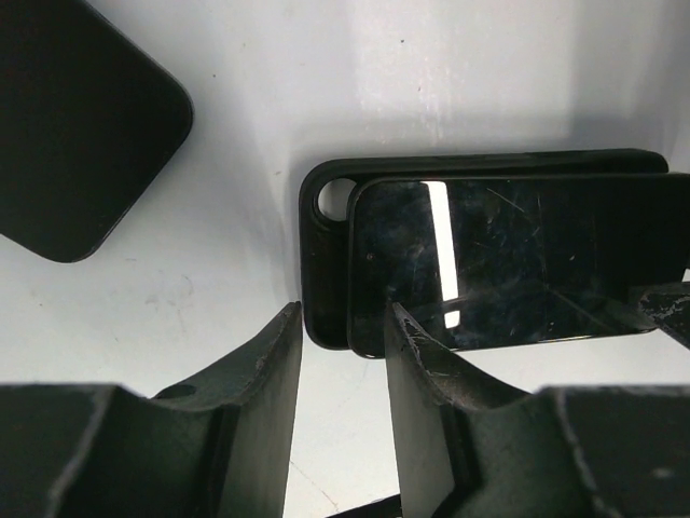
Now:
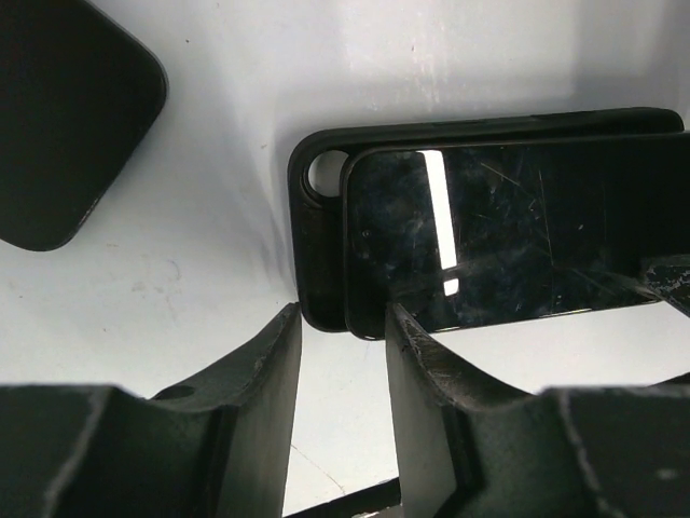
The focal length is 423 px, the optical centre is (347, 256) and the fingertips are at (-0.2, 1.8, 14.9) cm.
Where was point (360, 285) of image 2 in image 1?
[362, 306]
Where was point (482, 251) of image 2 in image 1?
[479, 277]
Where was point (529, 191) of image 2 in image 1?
[525, 222]
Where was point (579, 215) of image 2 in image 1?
[571, 246]
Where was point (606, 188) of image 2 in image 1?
[596, 222]
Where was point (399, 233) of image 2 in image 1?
[401, 257]
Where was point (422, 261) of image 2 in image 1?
[421, 284]
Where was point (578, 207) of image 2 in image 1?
[570, 239]
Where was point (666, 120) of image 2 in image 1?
[653, 161]
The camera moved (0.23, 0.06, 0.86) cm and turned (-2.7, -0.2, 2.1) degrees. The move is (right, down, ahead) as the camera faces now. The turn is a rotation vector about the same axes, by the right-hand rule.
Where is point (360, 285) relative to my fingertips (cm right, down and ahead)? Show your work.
Match in image 1: (362, 306)
Lens distortion: small
With the camera's turn undone = (362, 306) rotated by (2.7, 0.2, -2.1) degrees = (365, 285)
Parallax in x = 365 − 360 = 5 px, too small to triangulate
Depth ≈ 14.6 cm
Right of the camera = (x − centre x) × depth ÷ focal length = (360 − 347) × 14.6 ÷ 423 = 0.4 cm
Down from the camera = (y − centre y) × depth ÷ focal length = (285 − 256) × 14.6 ÷ 423 = 1.0 cm
From the fingertips = (right, down, depth) − fingertips = (0.4, 1.0, 14.6) − (-0.2, 1.8, 14.9) = (0.6, -0.8, -0.3) cm
Between the fingers? yes
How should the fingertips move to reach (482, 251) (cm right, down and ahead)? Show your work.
Match in image 1: (479, 277)
Lens distortion: small
With the camera's turn undone = (479, 277) rotated by (2.7, 0.2, -2.1) degrees = (481, 252)
Parallax in x = 481 − 482 = -1 px, too small to triangulate
Depth ≈ 15.1 cm
Right of the camera = (x − centre x) × depth ÷ focal length = (482 − 347) × 15.1 ÷ 423 = 4.8 cm
Down from the camera = (y − centre y) × depth ÷ focal length = (251 − 256) × 15.1 ÷ 423 = -0.2 cm
From the fingertips = (right, down, depth) − fingertips = (4.8, -0.2, 15.1) − (-0.2, 1.8, 14.9) = (5.0, -2.0, 0.2) cm
Between the fingers? no
